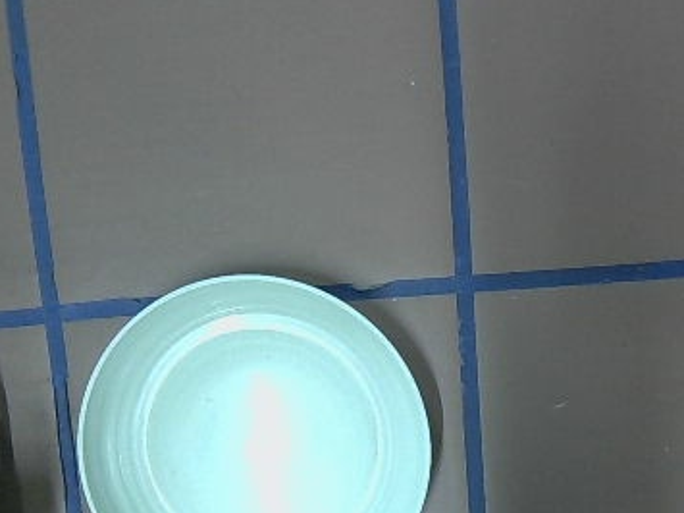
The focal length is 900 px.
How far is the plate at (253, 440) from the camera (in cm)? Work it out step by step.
Physical size ≈ 19.7 cm
Edges: (88, 383), (420, 509)
Apparent size = √((420 - 88)² + (509 - 383)²) = 355 px
Distance = focal length · physical size / apparent size = 900 · 19.7 / 355 = 49.9 cm
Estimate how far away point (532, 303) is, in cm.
51.0
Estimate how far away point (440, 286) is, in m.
0.510
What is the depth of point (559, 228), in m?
0.505
